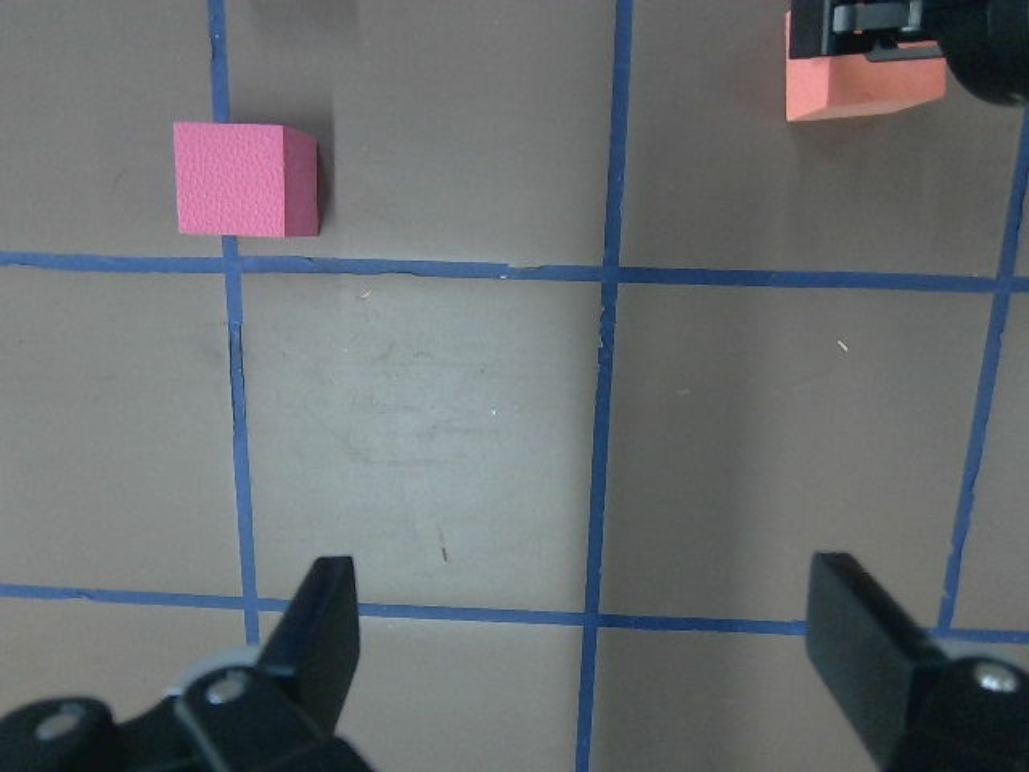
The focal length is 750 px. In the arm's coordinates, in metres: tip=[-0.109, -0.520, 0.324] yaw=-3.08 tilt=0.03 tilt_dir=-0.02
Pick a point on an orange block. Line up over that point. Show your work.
Orange block: pixel (827, 87)
Where the gripper would land: (570, 340)
Error right in the picture ≈ 0.133 m
Error up in the picture ≈ 0.138 m
Picture right, in the arm's axes = (cos(yaw), sin(yaw)) = (cos(-3.08), sin(-3.08)) = (-0.998, -0.062)
Picture up, in the arm's axes = (-sin(yaw), cos(yaw)) = (0.062, -0.998)
Move = error right × picture right + error up × picture up = 0.133 × (-0.998, -0.062) + 0.138 × (0.062, -0.998) = (-0.124, -0.146) m
Goal = tip + move = (-0.109, -0.520) + (-0.124, -0.146) = (-0.233, -0.666) m
Distance to move = √((-0.124)² + (-0.146)²) = 0.192 m
Already lined up (within 0.02 m)? 0.192 ≥ 0.02, so no
